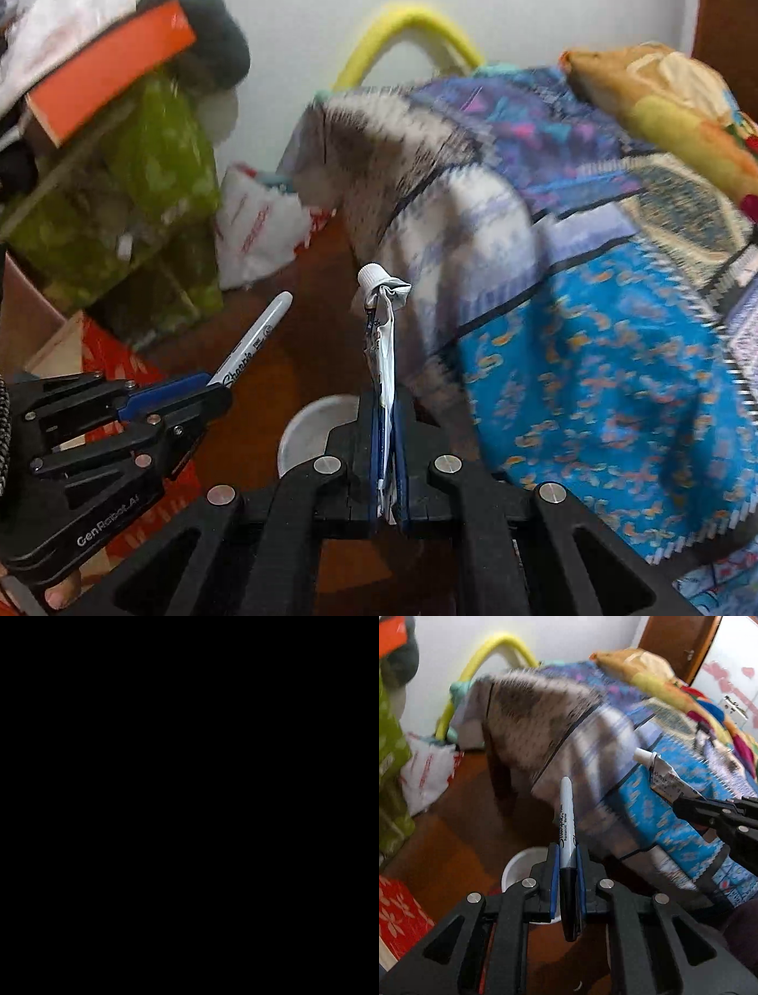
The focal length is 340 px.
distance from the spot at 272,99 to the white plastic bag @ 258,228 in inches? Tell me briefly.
Looks like 16.1 inches.
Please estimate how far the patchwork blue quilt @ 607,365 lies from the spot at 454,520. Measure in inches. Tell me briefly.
Approximately 7.1 inches.
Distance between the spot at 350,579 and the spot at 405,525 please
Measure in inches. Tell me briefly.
The distance is about 23.3 inches.
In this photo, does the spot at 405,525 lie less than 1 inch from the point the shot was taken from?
No
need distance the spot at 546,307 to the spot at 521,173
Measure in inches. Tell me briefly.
Close to 4.7 inches.
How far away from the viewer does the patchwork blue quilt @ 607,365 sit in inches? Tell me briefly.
The patchwork blue quilt @ 607,365 sits about 7.2 inches away.
